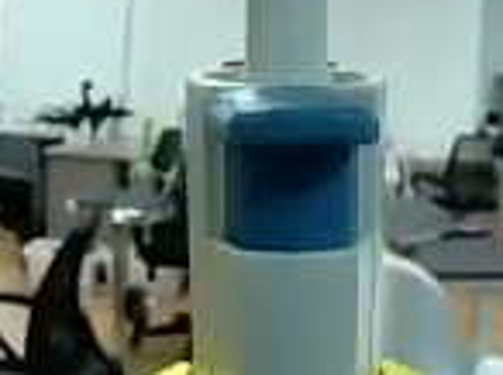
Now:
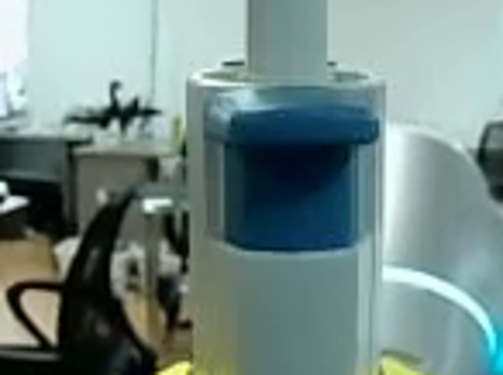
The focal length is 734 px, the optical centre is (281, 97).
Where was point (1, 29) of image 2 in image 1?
out of view
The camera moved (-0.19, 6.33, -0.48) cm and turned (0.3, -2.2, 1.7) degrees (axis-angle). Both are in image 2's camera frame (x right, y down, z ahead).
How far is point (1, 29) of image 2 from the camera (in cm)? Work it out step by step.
In image 1: out of view, so can't triangulate
Depth by eye ≈ 553.5 cm
